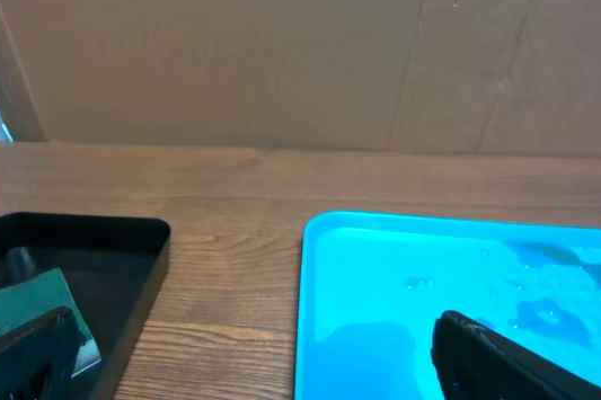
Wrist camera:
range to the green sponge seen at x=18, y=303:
280 millimeters
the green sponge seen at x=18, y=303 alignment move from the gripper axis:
left: 183 millimeters, then down: 124 millimeters
